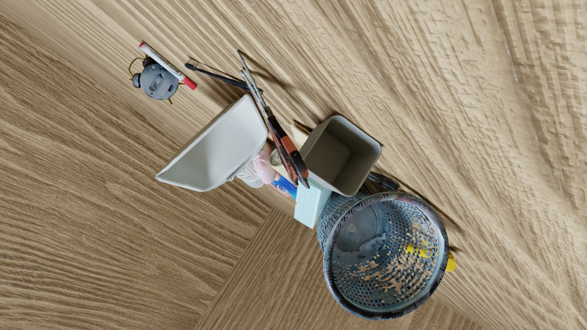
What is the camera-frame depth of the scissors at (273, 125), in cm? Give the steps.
Opposite edges: (237, 50), (307, 188)
Actual size across the view ≈ 22.1 cm
Size in the image = √((307 − 237)² + (188 − 50)²) = 155 px
Focal length ≈ 420 px
Distance = focal length × actual size ÷ size in the image = 420 × 22.1 ÷ 155 = 59.9 cm
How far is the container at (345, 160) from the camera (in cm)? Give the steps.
Opposite edges: (308, 136), (366, 178)
Actual size across the view ≈ 10.8 cm
Size in the image = √((366 − 308)² + (178 − 136)²) = 72 px
Distance = focal length × actual size ÷ size in the image = 420 × 10.8 ÷ 72 = 63.0 cm
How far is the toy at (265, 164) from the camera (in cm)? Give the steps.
Opposite edges: (266, 141), (277, 179)
Actual size across the view ≈ 10.2 cm
Size in the image = √((277 − 266)² + (179 − 141)²) = 40 px
Distance = focal length × actual size ÷ size in the image = 420 × 10.2 ÷ 40 = 107.1 cm
